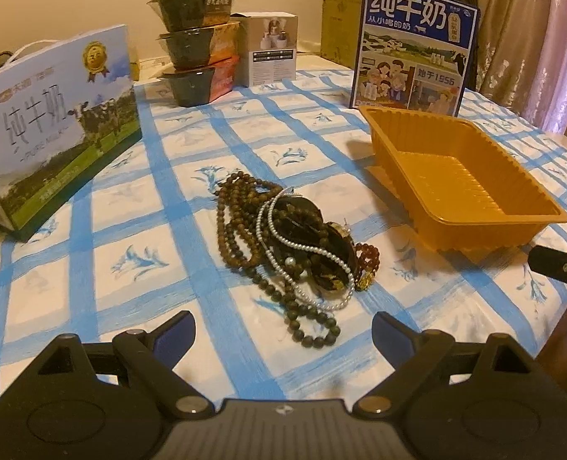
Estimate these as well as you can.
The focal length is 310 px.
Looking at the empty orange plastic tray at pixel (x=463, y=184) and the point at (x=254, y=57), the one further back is the point at (x=254, y=57).
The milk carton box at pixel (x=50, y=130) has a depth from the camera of 11.3in.
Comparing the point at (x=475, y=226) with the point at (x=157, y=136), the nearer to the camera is the point at (x=475, y=226).
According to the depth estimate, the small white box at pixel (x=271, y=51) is 25.6in from the camera.
